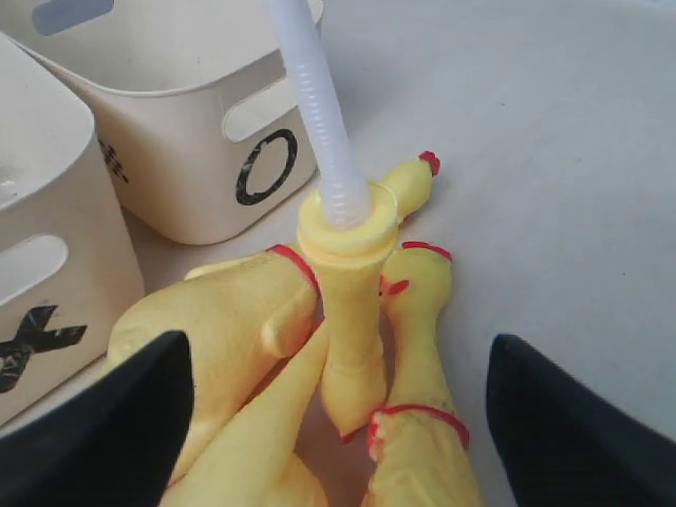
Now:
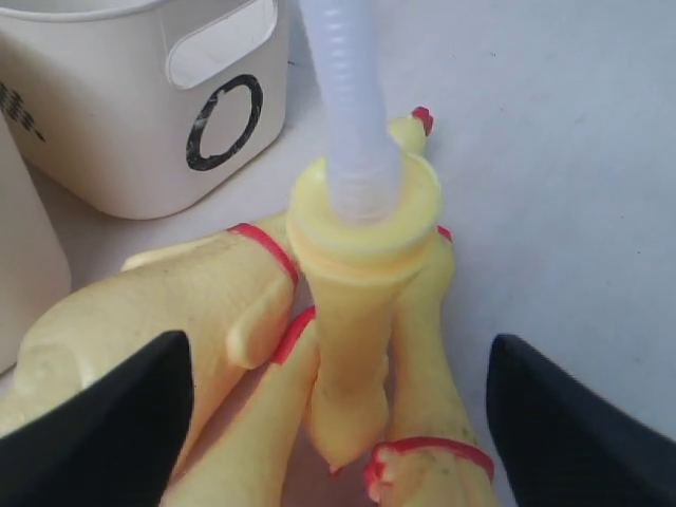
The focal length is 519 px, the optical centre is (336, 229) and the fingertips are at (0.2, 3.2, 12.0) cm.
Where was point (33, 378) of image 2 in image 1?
[122, 350]
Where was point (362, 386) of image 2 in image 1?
[359, 360]
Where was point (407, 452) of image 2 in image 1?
[394, 415]
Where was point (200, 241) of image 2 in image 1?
[244, 258]
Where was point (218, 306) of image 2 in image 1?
[255, 305]
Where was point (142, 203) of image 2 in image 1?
[200, 231]
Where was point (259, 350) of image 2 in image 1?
[287, 342]
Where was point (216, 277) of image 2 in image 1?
[255, 283]
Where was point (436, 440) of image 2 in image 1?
[418, 407]
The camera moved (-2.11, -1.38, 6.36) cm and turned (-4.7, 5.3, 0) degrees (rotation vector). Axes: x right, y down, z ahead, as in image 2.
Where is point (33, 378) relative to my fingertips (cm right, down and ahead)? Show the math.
In image 1: (122, 350)
Lens distortion: small
With the camera's turn undone = (122, 350) rotated by (4.7, -5.3, 0) degrees = (67, 310)
Shift in y = 310 − 378 = -68 px
Pixels from centre = 310 − 229 = 81 px
Depth = (focal length × move down − pixels from centre × move ahead) / shift = (519 × (-1.38) − 81 × 6.36) / (-68) = (-716.22 − 515.16) / (-68) = -1231.38 / (-68) = 18.1 cm
Right of the camera ≈ -10.4 cm
Down from the camera ≈ 5.1 cm
From the fingertips = (right, down, depth) − fingertips = (-10.4, 5.1, 18.1) − (0.2, 3.2, 12.0) = (-10.6, 1.9, 6.1) cm
Between the fingers? no
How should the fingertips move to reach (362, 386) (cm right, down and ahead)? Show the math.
In image 1: (359, 360)
Lens distortion: small
With the camera's turn undone = (359, 360) rotated by (4.7, -5.3, 0) degrees = (311, 316)
Shift in y = 316 − 386 = -70 px
Pixels from centre = 316 − 229 = 87 px
Depth = (focal length × move down − pixels from centre × move ahead) / shift = (519 × (-1.38) − 87 × 6.36) / (-70) = (-716.22 − 553.32) / (-70) = -1269.54 / (-70) = 18.1 cm
Right of the camera = (x − centre x) × depth / focal length = (362 − 336) × 18.1 / 519 = 0.9 cm
Down from the camera = (y − centre y) × depth / focal length = (386 − 229) × 18.1 / 519 = 5.5 cm
From the fingertips = (right, down, depth) − fingertips = (0.9, 5.5, 18.1) − (0.2, 3.2, 12.0) = (0.7, 2.3, 6.1) cm
Between the fingers? no
